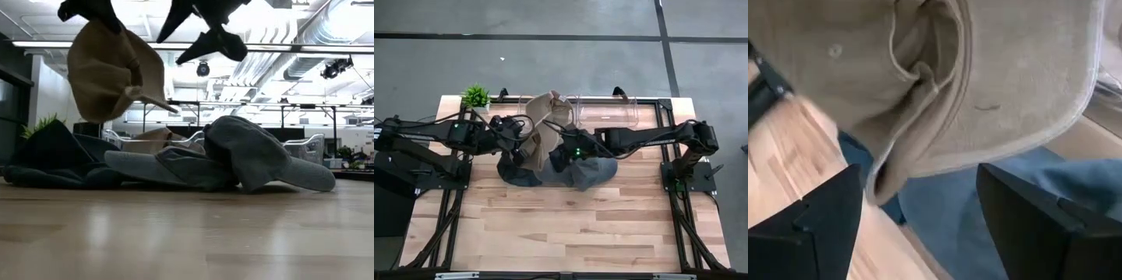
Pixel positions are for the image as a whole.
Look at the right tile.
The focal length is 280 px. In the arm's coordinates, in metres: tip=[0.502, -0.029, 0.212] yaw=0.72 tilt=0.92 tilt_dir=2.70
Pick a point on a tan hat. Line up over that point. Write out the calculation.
Tan hat: at (963, 74)
Where the gripper would land: (1005, 228)
Gap right in the image ≈ 0.012 m (as if seen from straight overhead; perspective puts the point's pixel left of the landing spot)
Gap up in the image ≈ 0.072 m
Image right, in the arm's axes = (cos(yaw), sin(yaw)) = (cos(0.72), sin(0.72)) = (0.752, 0.659)
Image up, in the arm's axes = (-sin(yaw), cos(yaw)) = (-0.659, 0.752)
Move = gap right × image right + gap up × image up = 0.012 × (0.752, 0.659) + 0.072 × (-0.659, 0.752) = (-0.038, 0.062) m
New position = tip + move = (0.502, -0.029) + (-0.038, 0.062) = (0.464, 0.033) m
Length of the move = √((-0.038)² + 0.062²) = 0.073 m
Lined up before the move (within 0.02 m)? 0.073 ≥ 0.02, so no
